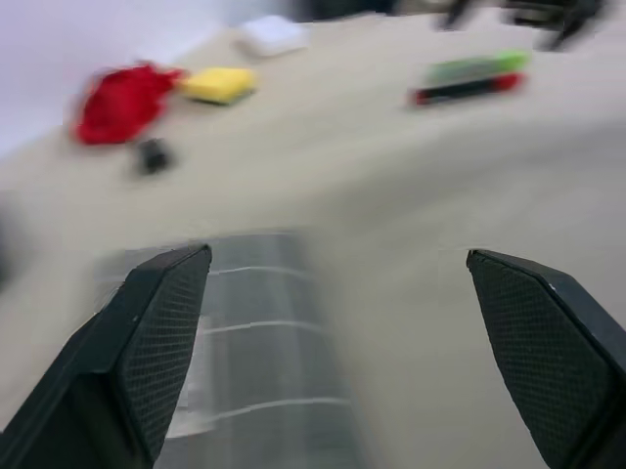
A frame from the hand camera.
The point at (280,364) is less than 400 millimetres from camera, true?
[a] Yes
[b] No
[a]
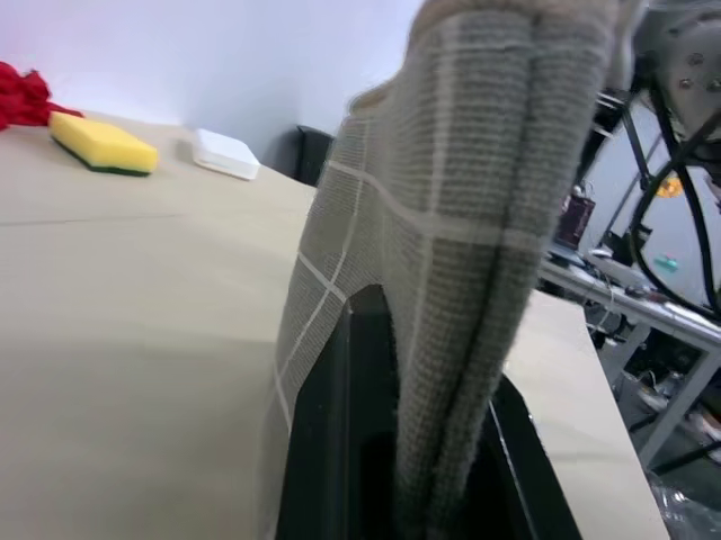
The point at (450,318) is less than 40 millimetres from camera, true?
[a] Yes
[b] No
[b]
